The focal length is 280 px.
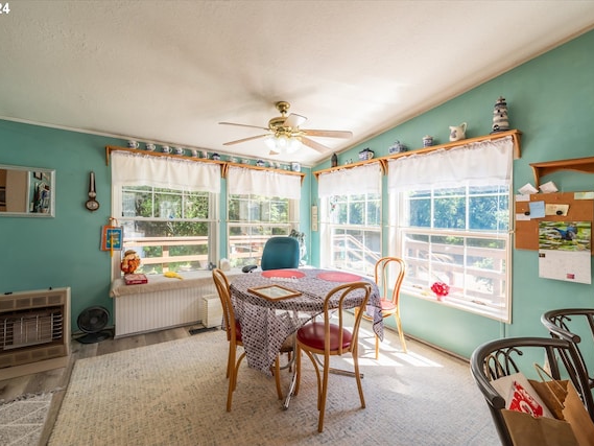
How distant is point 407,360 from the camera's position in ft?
8.60

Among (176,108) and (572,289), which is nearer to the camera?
(572,289)

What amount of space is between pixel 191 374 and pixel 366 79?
9.49 ft

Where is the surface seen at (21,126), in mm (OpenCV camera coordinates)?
(-2722, -950, 2760)

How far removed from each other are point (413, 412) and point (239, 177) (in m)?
3.24

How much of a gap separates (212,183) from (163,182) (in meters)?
0.59

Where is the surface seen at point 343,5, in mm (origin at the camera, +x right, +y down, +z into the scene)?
(270, -1252, 1613)

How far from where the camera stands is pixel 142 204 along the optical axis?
3.42 meters

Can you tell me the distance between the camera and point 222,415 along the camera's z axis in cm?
186

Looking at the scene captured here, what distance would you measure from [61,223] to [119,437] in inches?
90.9

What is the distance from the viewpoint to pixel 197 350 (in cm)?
277

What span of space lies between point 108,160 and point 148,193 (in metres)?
0.55

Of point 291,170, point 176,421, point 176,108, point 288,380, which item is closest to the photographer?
point 176,421

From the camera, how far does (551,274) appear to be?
209cm

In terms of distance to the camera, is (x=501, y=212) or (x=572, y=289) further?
(x=501, y=212)

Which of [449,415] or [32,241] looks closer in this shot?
[449,415]

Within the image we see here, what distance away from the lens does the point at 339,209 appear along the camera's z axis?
4333mm

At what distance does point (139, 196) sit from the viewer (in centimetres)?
341

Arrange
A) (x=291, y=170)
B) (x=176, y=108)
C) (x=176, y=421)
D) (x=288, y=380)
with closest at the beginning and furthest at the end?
(x=176, y=421) < (x=288, y=380) < (x=176, y=108) < (x=291, y=170)

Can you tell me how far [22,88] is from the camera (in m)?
2.24

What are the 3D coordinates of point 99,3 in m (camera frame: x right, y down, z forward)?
(-1.07, -1.19, 1.51)

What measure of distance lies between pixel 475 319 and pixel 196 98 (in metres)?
3.23

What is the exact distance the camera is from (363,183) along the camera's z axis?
3.67 metres
